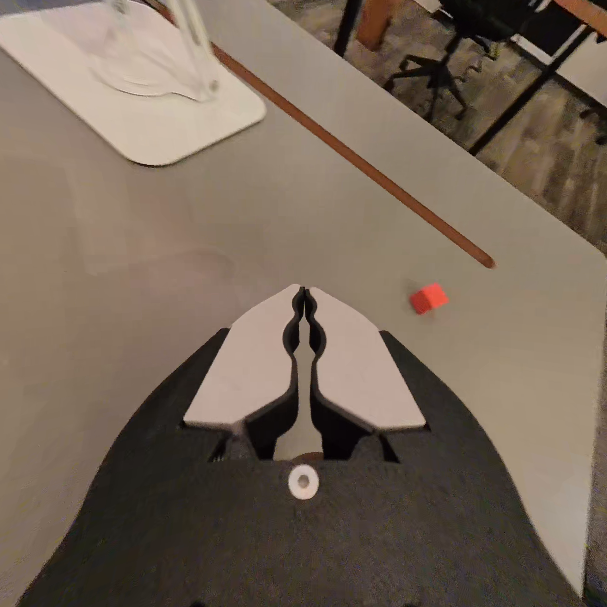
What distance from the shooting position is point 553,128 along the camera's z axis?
2399 mm

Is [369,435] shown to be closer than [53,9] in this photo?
Yes

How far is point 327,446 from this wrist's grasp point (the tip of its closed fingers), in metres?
0.115

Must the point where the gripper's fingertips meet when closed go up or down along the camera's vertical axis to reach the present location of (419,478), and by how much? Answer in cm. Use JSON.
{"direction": "down", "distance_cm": 4.3}

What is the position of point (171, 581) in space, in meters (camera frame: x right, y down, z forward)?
(-0.020, 0.042, 0.039)

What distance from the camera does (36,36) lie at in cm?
25.0

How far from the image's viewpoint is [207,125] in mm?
262

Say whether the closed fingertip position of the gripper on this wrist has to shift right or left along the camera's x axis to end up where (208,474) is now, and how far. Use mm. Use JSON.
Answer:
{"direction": "left", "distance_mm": 19}

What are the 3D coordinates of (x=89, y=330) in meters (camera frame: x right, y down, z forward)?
(-0.144, 0.018, 0.171)

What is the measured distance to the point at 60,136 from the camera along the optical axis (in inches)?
8.67

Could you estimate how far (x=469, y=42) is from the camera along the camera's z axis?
2.670 meters

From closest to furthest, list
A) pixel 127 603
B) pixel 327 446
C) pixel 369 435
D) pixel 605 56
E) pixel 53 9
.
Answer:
pixel 127 603, pixel 369 435, pixel 327 446, pixel 53 9, pixel 605 56

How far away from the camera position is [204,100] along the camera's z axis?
27.0 cm

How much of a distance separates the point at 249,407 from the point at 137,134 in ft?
0.939

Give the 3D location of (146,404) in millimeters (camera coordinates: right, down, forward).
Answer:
(-43, 28, 69)

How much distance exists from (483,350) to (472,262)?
0.337ft

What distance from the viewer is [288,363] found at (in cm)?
8.2

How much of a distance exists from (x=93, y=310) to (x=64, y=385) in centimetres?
5.0

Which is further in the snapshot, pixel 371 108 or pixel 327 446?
pixel 371 108

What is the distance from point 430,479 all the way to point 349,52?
2.764 metres

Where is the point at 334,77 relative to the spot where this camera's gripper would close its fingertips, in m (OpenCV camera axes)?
(0.043, -0.312, 0.215)

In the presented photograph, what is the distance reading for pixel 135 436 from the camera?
0.202 feet

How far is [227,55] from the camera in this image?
0.319 meters

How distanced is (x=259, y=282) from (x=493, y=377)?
23.2 centimetres

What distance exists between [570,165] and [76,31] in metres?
3.328

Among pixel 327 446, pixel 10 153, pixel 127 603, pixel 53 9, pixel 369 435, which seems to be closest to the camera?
pixel 127 603

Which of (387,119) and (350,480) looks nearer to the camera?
(350,480)
